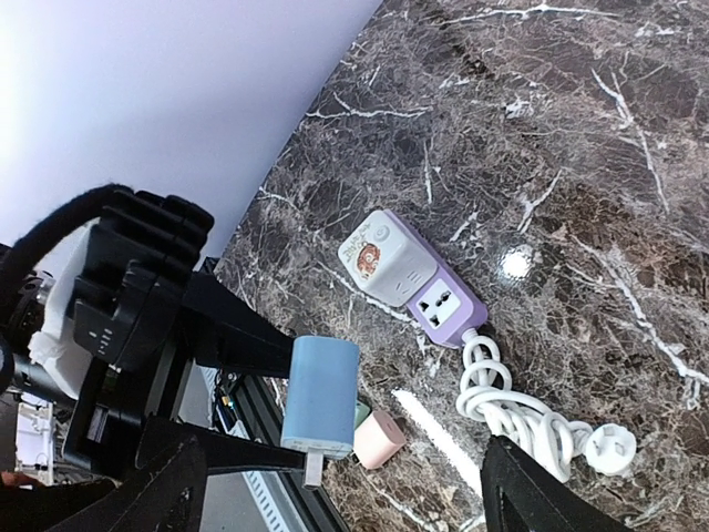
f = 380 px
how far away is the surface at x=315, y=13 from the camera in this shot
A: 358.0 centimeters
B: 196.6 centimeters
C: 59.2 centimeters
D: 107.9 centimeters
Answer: C
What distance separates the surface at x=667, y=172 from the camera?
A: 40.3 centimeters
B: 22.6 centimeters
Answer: B
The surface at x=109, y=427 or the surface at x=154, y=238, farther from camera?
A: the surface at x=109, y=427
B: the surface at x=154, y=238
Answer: A
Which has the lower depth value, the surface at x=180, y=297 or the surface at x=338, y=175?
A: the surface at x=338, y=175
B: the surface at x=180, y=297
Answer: B
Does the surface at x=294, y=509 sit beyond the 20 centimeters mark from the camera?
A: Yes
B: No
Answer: A
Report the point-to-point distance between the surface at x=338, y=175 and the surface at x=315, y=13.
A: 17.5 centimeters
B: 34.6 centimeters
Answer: B
